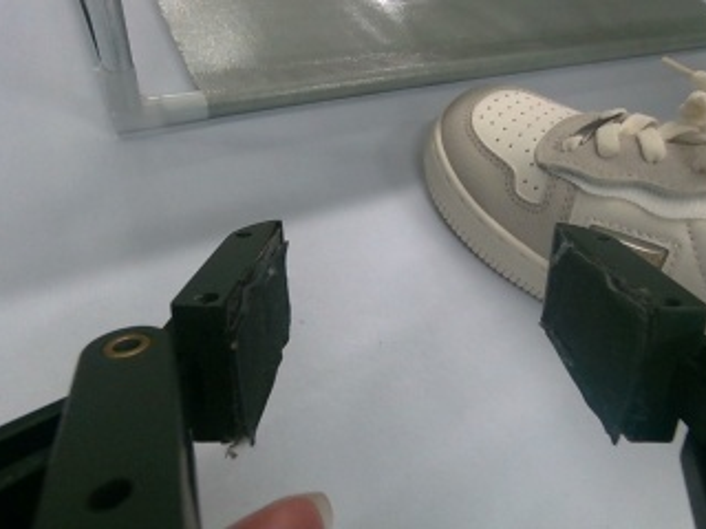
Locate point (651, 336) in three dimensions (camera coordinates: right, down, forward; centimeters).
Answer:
(4.6, 1.1, 7.1)

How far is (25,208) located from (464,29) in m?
0.24

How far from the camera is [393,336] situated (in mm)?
165

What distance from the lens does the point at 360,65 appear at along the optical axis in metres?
0.24

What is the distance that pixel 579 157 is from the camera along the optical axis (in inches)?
6.14

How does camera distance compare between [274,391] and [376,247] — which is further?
[376,247]

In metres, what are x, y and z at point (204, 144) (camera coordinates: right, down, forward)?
(-0.060, -0.049, 0.198)

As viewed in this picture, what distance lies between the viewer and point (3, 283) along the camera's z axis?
0.504ft

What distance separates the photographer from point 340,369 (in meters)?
0.15

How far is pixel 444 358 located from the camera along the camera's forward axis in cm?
16.3

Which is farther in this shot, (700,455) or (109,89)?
(109,89)

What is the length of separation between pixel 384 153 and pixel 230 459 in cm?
13.9

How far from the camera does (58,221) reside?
0.17 m

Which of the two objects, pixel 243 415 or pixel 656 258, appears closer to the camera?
pixel 243 415

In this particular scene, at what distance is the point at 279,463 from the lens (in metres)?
0.14

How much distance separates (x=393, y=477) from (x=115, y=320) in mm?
97

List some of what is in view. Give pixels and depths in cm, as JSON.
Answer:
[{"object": "shoe", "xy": [625, 208], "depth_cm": 15.2}]

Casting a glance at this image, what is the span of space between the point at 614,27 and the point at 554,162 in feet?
0.79
